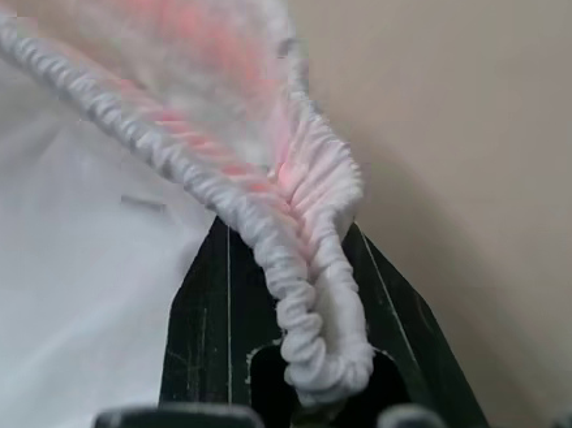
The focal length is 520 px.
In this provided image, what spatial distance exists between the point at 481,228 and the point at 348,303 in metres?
0.07

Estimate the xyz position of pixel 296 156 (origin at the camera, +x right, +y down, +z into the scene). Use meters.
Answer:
(0.002, -0.009, 0.078)

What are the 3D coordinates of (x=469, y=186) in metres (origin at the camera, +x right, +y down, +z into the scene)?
(0.042, -0.007, 0.123)

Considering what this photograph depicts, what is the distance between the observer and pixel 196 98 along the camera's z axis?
0.10 m

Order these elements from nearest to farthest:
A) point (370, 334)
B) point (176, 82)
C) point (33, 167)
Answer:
point (370, 334), point (176, 82), point (33, 167)

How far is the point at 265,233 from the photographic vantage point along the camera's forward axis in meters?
0.07

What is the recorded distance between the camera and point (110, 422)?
4.7 cm

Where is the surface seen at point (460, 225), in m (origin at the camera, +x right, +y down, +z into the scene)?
(0.039, 0.002, 0.121)

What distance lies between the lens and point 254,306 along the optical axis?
2.41 inches

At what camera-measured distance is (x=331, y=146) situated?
0.08 metres

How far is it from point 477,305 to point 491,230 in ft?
0.06

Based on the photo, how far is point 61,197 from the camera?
0.555 ft

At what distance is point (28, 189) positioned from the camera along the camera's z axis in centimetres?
17.6

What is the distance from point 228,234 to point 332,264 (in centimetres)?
1.4

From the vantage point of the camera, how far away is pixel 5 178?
0.591 ft

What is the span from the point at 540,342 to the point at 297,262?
0.221 feet

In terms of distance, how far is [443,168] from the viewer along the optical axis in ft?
0.42

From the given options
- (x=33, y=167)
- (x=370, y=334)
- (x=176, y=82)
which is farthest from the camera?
(x=33, y=167)

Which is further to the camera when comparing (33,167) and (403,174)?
(33,167)

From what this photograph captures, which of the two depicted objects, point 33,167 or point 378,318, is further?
point 33,167

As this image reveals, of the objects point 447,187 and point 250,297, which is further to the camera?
point 447,187

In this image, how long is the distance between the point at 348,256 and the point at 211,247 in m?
0.02
